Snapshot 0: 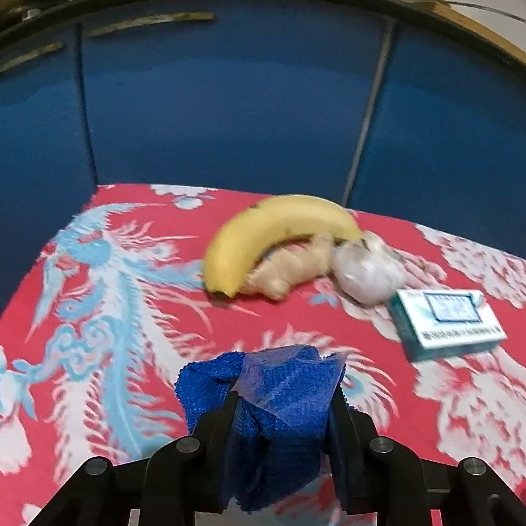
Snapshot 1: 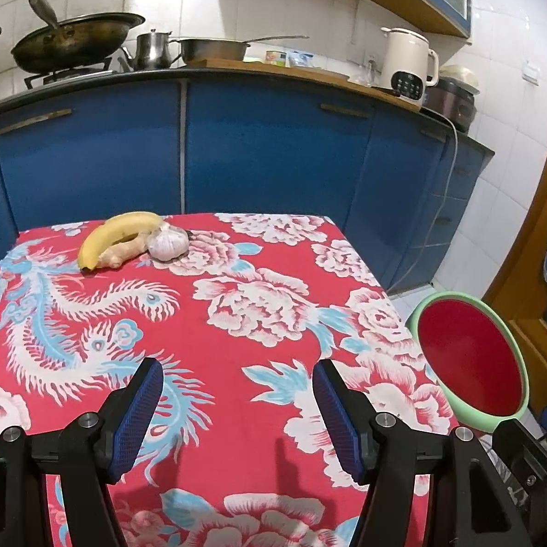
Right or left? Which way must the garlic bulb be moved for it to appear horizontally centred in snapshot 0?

left

